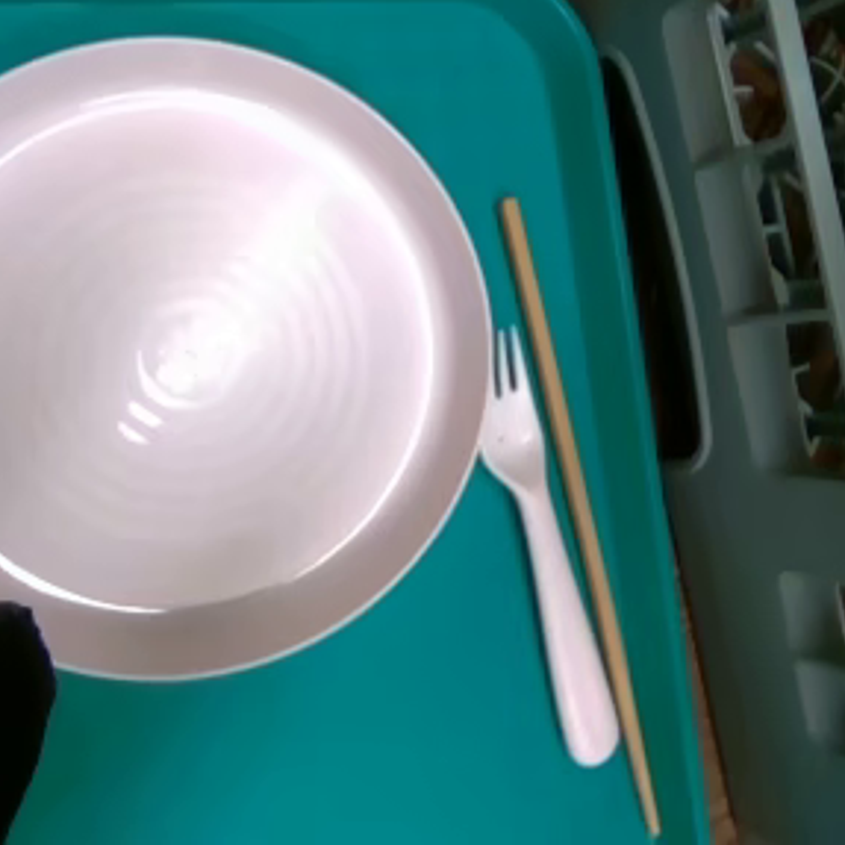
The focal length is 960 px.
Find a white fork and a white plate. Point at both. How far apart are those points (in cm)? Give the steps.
White fork: pixel (513, 428), depth ~ 33.2 cm
White plate: pixel (160, 313), depth ~ 29.0 cm
Offset in the image plane ~ 11.4 cm
Depth offset = 33.2 - 29.0 = 4.2 cm
Straight-line distance = sqrt(offset in the image plane**2 + depth offset**2) = sqrt(11.4**2 + 4.2**2) = 12.1 cm
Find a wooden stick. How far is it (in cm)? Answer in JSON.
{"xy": [507, 210], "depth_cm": 33.7}
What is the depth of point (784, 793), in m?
0.338
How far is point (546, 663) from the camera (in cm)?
33.8
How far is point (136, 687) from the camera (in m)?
0.286
